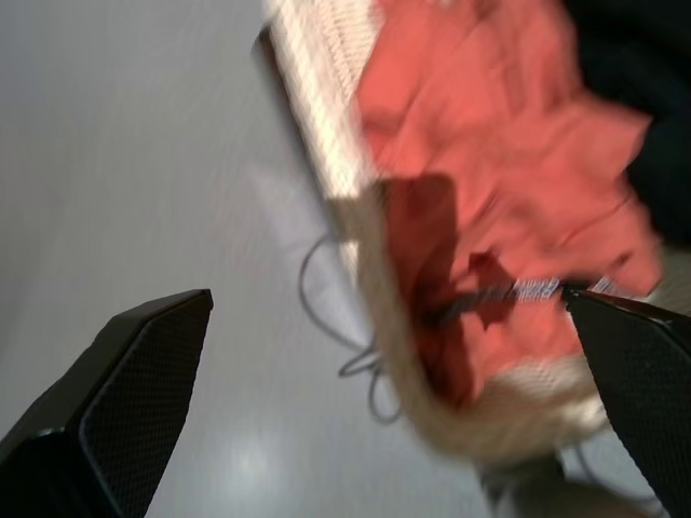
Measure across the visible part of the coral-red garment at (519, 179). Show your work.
True span ≈ 13.6 cm
Edge pixels: (387, 208), (635, 154)
Apparent span = √((635 − 387)² + (208 − 154)²) = 254 px
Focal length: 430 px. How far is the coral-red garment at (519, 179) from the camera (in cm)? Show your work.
Depth = focal length × true span ÷ apparent span = 430 × 13.6 ÷ 254 = 23.0 cm
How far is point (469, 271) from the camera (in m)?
0.24
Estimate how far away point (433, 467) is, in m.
0.60
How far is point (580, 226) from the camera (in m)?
0.23
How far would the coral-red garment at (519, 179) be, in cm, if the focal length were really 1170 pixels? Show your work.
Depth = focal length × true span ÷ apparent span = 1170 × 13.6 ÷ 254 = 62.6 cm
